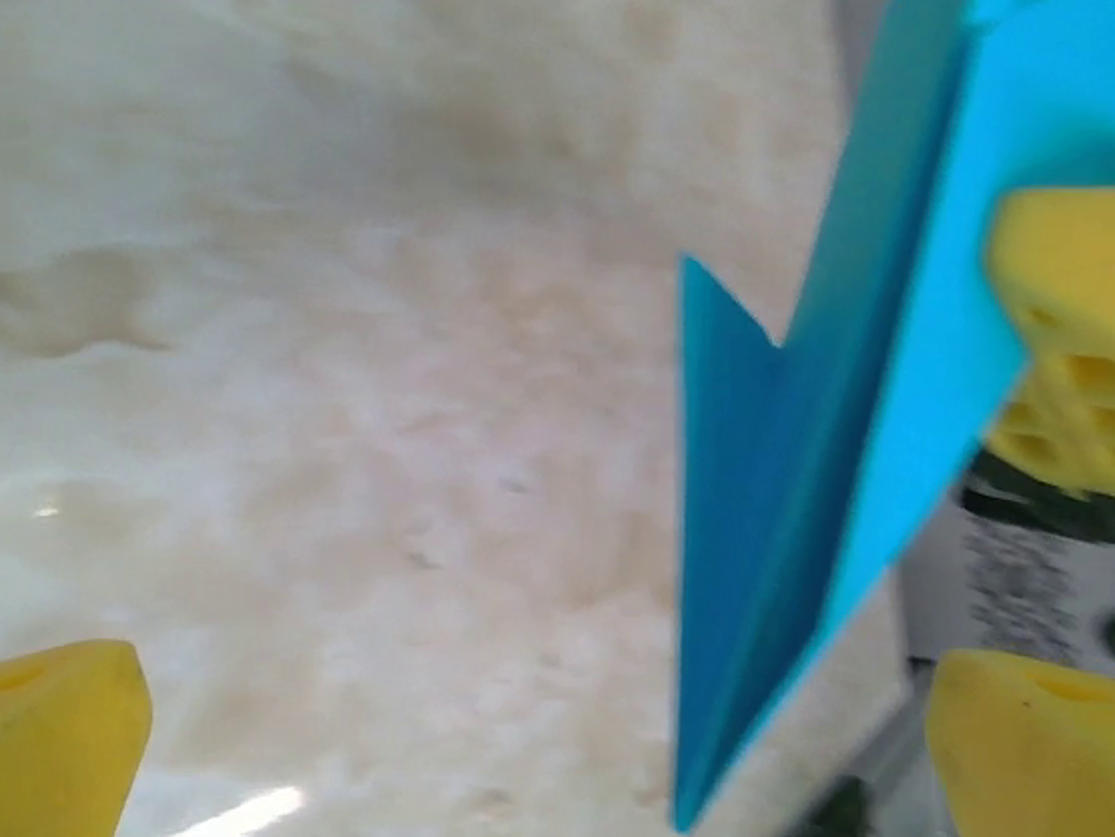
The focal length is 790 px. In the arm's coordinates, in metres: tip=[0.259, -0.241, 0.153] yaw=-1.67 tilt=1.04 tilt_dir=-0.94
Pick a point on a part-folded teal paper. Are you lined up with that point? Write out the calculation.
Part-folded teal paper: pixel (1029, 67)
Going straight down, the gripper lands at: (58, 602)
Offset right in the picture: about 0.054 m
Offset up in the picture: about 0.086 m
Picture right, in the arm's axes = (cos(yaw), sin(yaw)) = (cos(-1.67), sin(-1.67)) = (-0.099, -0.995)
Picture up, in the arm's axes = (-sin(yaw), cos(yaw)) = (0.995, -0.099)
Move = offset right * picture right + offset up * picture up = 0.054 * (-0.099, -0.995) + 0.086 * (0.995, -0.099) = (0.080, -0.062) m
Target = tip + move = (0.259, -0.241) + (0.080, -0.062) = (0.339, -0.303) m
Distance to move = sqrt(0.080^2 + (-0.062)^2) = 0.101 m
Lined up (within 0.02 m)? 0.101 >= 0.02, so no
